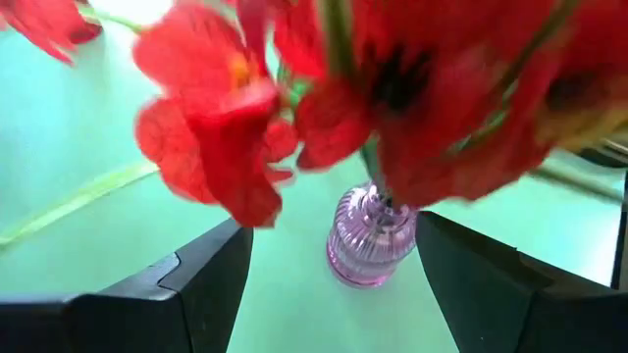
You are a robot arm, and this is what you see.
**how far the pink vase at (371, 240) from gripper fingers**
Roughly 4.3 inches

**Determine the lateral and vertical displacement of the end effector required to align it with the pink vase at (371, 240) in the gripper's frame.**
1.1 inches right, then 2.3 inches down

